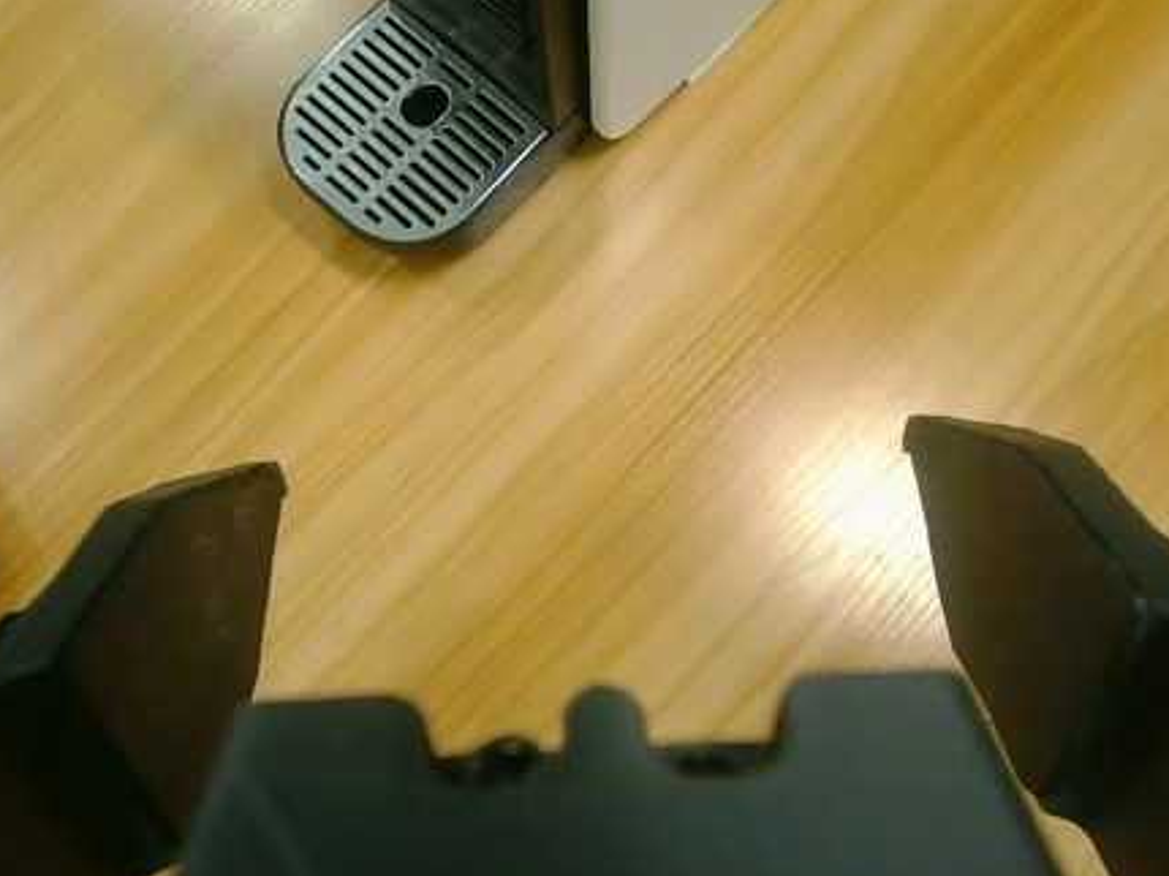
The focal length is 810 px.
Is the width of the slotted metal drip tray at (x=403, y=140) larger than 40 mm? Write 1 for yes and 0 for no.
1

Without touching the camera, which way should the slotted metal drip tray at (x=403, y=140) be moved sideways so that it's centred horizontally in the frame?
Right

